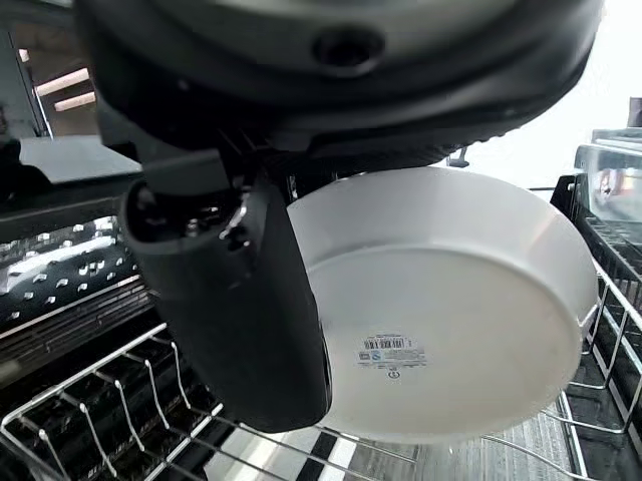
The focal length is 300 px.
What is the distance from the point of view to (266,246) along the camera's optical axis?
0.195ft

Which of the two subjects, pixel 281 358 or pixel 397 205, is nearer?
pixel 281 358

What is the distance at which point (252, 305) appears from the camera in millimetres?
61

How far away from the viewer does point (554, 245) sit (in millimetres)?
111

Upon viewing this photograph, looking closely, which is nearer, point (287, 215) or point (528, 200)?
point (287, 215)

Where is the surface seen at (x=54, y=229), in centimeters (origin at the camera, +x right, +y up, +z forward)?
(-14.5, 1.2, 16.5)

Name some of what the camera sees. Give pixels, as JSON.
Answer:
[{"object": "white round dish", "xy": [451, 302]}]

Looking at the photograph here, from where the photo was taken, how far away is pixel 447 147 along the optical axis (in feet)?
0.21

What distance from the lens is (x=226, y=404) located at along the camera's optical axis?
2.96 inches

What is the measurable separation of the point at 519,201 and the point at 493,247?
0.87 inches

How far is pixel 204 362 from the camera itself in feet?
0.22

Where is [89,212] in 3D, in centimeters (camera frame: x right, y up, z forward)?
(-13.8, 2.3, 18.0)

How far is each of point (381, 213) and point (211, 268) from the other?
69 millimetres

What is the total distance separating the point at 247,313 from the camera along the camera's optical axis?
0.202 feet

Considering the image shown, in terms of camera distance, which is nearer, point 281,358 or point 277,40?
point 277,40

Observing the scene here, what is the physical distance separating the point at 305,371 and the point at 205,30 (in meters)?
0.07

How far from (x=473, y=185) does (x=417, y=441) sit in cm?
18.0

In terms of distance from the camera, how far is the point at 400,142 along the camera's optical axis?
0.06 m
